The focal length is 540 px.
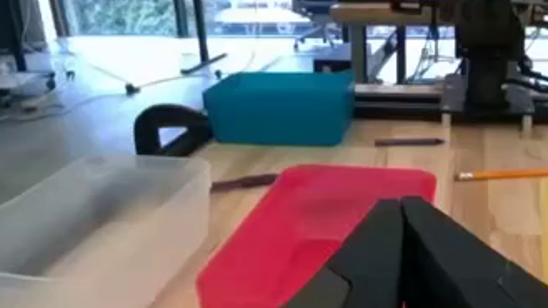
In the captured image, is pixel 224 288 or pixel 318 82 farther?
pixel 318 82

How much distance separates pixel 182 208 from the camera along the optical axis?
0.443 metres

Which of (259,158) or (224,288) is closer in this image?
(224,288)

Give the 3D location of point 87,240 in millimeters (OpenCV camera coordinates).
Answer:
(-160, 75, 502)

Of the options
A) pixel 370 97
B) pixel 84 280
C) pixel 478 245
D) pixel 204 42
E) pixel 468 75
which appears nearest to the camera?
pixel 478 245

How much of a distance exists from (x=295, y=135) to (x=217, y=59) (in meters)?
3.633

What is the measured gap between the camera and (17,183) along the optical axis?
2.818 meters

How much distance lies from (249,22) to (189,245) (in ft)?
12.963

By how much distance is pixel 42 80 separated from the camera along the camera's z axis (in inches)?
160.22

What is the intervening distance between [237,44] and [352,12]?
2.412 m

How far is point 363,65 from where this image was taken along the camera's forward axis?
2.130 meters

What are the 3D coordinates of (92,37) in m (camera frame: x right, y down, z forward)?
(-1.513, -0.995, 4.759)

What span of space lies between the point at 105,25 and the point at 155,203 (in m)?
4.483

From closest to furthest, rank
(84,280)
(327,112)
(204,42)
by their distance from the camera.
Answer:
(84,280) < (327,112) < (204,42)

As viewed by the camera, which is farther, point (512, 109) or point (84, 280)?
point (512, 109)

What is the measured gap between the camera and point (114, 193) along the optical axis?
0.532 meters

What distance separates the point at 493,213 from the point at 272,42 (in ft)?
12.632

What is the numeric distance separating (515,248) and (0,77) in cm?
415.0

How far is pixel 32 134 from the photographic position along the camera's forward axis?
3.514 metres

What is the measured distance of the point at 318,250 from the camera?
458mm

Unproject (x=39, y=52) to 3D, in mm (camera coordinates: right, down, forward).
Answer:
(-1867, -827, 4586)

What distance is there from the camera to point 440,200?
52.1 centimetres

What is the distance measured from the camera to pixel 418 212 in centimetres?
9.4
